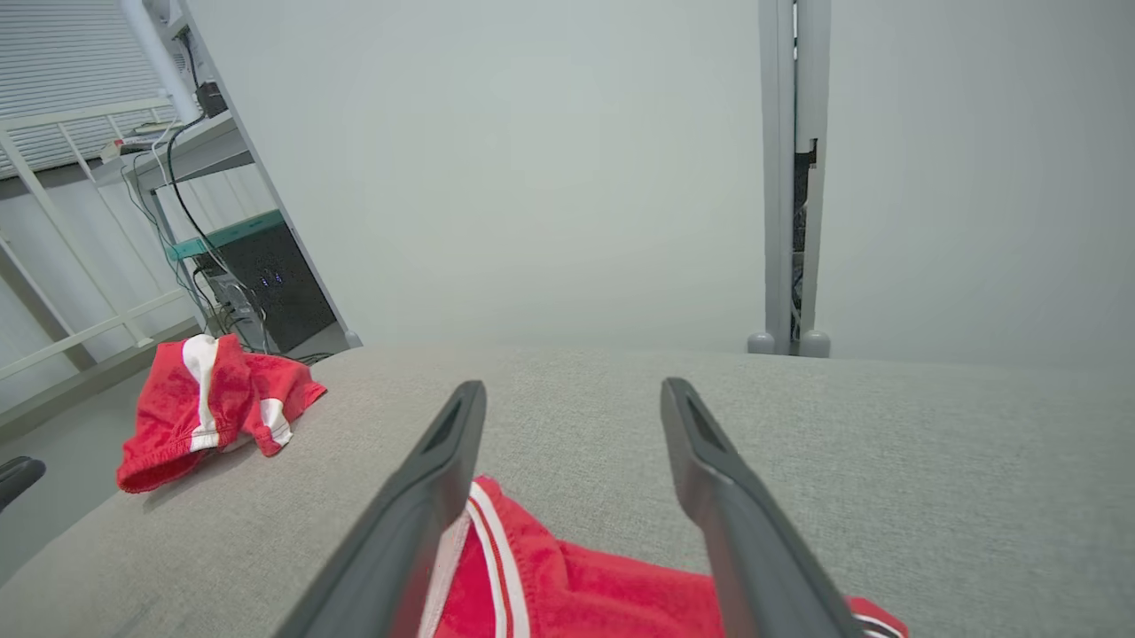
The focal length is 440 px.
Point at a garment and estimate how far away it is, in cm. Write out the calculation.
Location: (226, 397)
Endpoints: (193, 337), (225, 448)
Apparent size = √((225 − 193)² + (448 − 337)²) = 116 px
Actual size ≈ 11.1 cm
Depth = focal length × actual size / apparent size = 440 × 11.1 / 116 = 42.1 cm
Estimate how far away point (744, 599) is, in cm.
6.3
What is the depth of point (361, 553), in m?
0.06
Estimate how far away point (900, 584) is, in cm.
19.8
